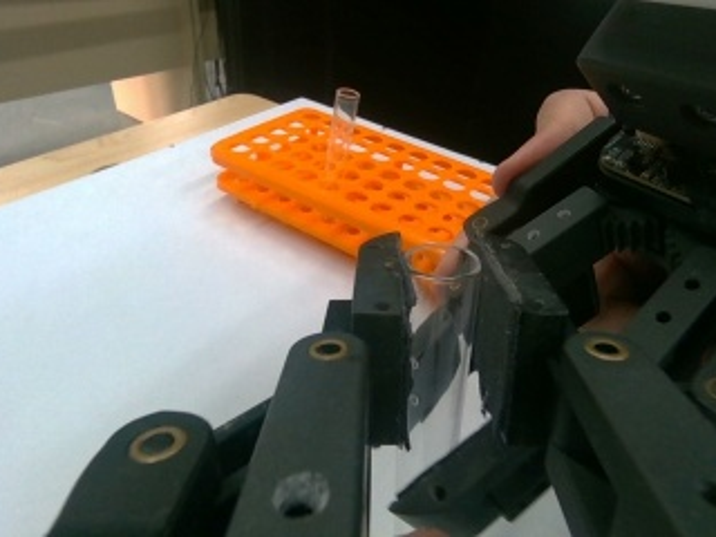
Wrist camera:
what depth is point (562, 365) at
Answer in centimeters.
7.1 cm

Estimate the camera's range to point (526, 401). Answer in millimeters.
79 mm

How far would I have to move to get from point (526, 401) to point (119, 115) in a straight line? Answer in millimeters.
2435 mm

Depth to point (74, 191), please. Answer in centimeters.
40.5 cm

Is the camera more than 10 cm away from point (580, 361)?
No

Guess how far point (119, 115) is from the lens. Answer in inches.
85.0 in

